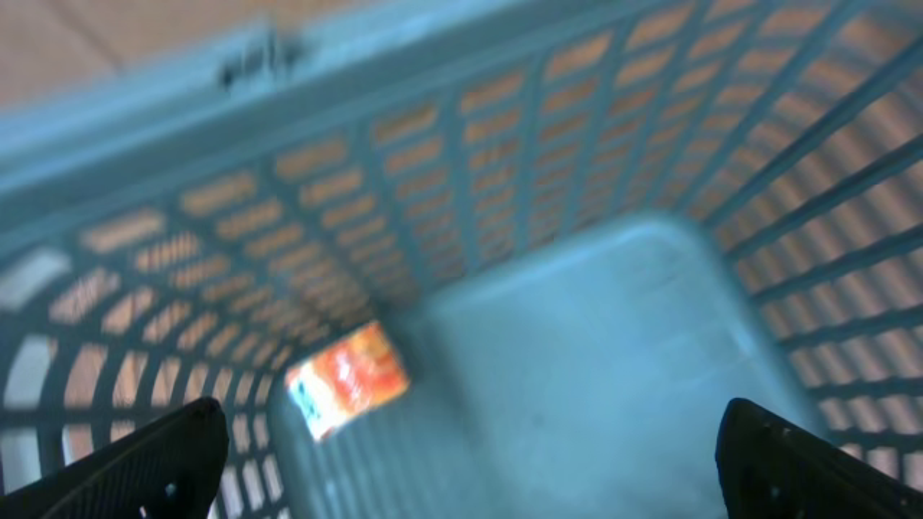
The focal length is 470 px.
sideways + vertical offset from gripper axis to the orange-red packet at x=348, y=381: 7.9 centimeters left, then 14.5 centimeters down.
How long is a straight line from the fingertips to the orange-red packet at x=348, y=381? About 24.6 centimeters.
